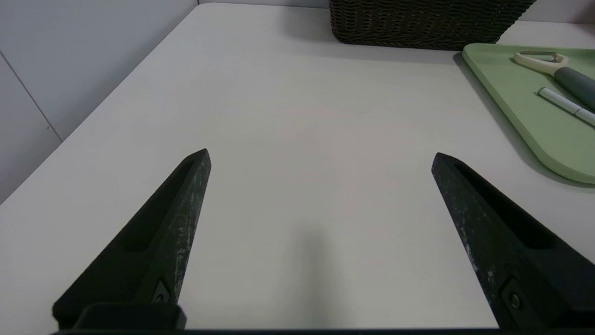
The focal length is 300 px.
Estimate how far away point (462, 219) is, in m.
0.102
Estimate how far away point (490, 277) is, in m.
0.085
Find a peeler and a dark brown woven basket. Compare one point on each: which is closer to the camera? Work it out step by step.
Peeler: pixel (577, 83), depth: about 34.2 cm
Dark brown woven basket: pixel (440, 24), depth: about 40.2 cm
Compare the depths: 34.2 < 40.2
Closer: peeler
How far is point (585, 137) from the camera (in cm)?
29.1
